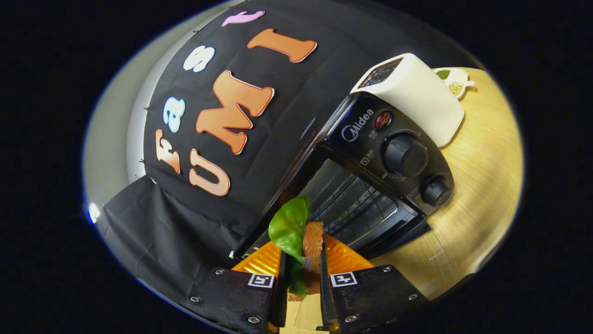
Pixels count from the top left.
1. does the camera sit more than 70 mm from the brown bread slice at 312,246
Yep.
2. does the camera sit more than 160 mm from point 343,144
Nope.
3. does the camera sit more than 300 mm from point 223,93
Yep.
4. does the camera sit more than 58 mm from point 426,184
Yep.
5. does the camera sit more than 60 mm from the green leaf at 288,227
Yep.
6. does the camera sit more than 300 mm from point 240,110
Yep.
